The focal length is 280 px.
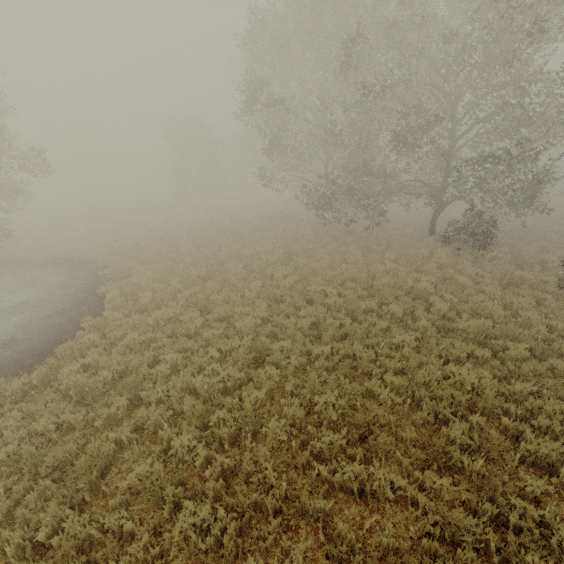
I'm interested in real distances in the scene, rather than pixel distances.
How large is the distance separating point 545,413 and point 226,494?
6067 millimetres

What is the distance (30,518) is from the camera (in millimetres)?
4102

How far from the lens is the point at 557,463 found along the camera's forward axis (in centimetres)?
460

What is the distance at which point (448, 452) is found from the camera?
4.81 m

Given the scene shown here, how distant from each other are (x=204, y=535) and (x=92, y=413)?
3.59 meters

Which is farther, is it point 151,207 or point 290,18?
point 151,207

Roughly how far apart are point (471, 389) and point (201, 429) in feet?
18.8

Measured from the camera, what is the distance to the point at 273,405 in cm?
626

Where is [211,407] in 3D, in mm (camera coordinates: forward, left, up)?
(5719, 1421, -2547)

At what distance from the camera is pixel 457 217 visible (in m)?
25.1

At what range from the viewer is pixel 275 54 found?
61.7ft

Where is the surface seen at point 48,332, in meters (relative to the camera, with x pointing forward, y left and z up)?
(9.55, 7.92, -1.72)

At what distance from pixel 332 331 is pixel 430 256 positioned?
10183 millimetres

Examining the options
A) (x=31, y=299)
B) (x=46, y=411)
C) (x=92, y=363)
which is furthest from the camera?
(x=31, y=299)

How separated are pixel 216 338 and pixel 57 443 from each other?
3.90 m

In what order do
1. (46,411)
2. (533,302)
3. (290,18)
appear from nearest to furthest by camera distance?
1. (46,411)
2. (533,302)
3. (290,18)

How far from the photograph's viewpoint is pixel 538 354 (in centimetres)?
737

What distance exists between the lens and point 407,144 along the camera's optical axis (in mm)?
15023

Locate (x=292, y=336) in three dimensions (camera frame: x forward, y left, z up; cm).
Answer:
(823, -30, -158)

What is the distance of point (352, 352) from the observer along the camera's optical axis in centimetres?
764

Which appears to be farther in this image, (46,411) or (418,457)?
(46,411)

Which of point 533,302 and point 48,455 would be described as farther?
point 533,302
